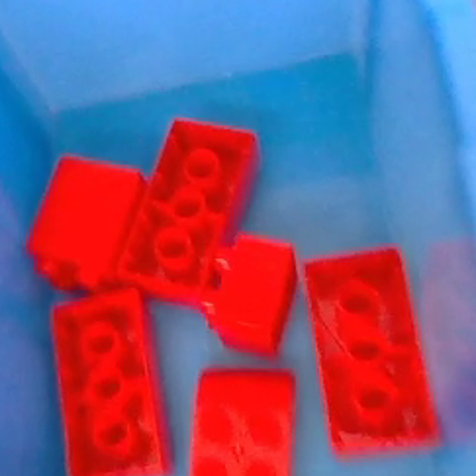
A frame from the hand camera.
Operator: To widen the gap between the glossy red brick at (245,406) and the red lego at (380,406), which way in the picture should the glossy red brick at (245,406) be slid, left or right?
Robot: left
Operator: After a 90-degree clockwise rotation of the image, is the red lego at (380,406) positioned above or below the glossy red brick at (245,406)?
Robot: below
